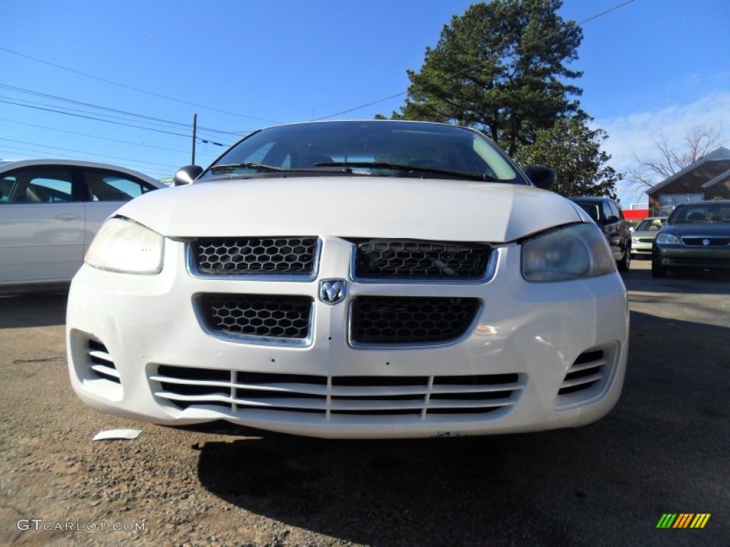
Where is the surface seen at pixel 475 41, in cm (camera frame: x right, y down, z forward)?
(624, -1314, 3123)

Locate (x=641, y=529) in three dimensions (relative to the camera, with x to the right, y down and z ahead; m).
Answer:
(0.88, 0.82, 1.76)

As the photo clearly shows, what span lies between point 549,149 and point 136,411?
79.0 ft

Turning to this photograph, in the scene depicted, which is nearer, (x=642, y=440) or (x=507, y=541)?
(x=507, y=541)

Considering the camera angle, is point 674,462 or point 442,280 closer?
point 442,280

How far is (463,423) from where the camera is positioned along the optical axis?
171cm

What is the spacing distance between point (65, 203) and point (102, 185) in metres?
0.47

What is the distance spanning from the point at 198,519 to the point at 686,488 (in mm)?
1736

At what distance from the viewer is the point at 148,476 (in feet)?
6.86

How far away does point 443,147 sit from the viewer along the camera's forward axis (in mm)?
3125

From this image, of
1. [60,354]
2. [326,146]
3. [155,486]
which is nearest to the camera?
[155,486]

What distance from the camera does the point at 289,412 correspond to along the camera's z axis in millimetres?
1715

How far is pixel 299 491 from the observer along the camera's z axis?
2.00m

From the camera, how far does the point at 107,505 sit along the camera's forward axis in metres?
1.88

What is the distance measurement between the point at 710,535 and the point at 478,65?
103 feet

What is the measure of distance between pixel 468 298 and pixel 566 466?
978 mm

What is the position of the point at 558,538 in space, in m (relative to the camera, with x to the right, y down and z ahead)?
(0.60, 0.82, 1.70)

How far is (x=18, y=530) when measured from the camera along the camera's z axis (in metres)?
1.73

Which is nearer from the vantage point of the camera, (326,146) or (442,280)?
(442,280)

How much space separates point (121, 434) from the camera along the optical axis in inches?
97.3

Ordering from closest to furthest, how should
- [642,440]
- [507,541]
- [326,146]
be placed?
[507,541]
[642,440]
[326,146]

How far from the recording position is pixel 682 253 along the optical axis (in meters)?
9.47

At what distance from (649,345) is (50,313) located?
550 centimetres
